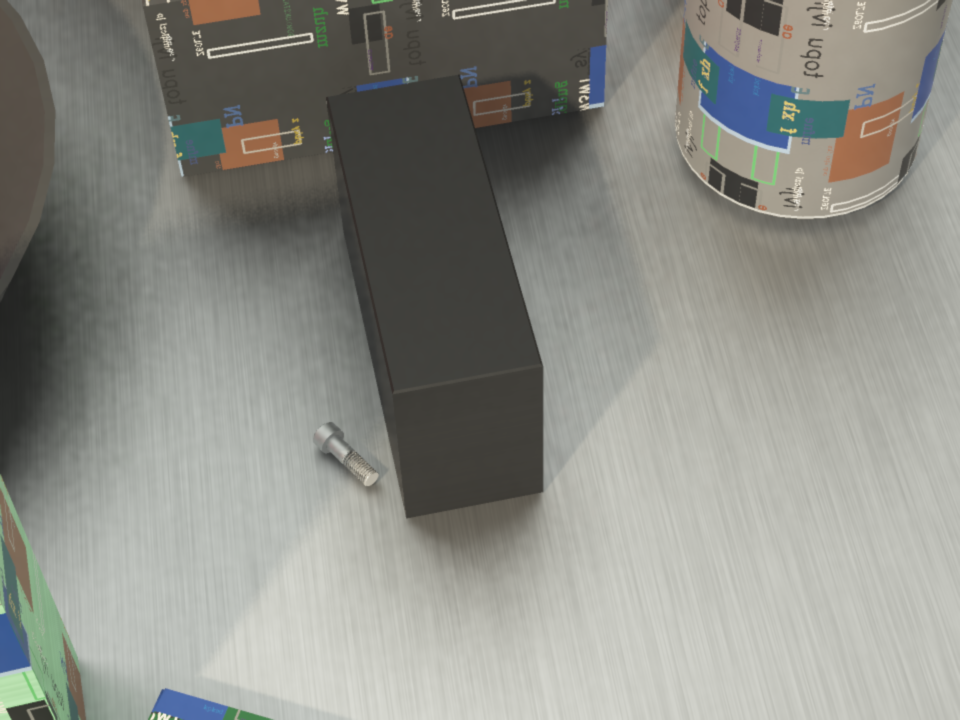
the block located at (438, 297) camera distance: 47.2 centimeters
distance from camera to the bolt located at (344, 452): 50.8 centimeters
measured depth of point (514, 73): 56.9 centimeters
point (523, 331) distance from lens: 46.5 centimeters
